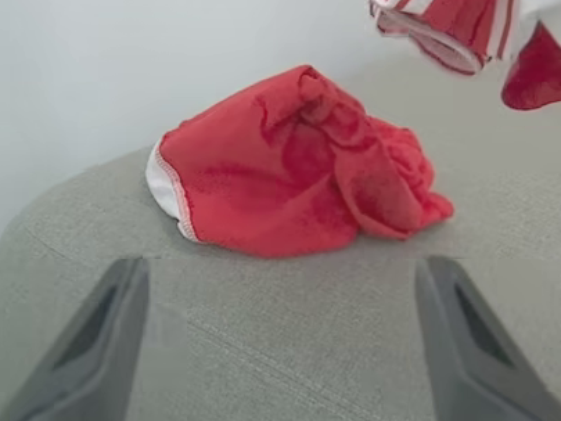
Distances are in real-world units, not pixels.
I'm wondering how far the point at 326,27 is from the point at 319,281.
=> 71.6 cm
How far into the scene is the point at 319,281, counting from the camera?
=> 44.9 cm
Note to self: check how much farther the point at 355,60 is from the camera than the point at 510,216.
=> 64.1 cm
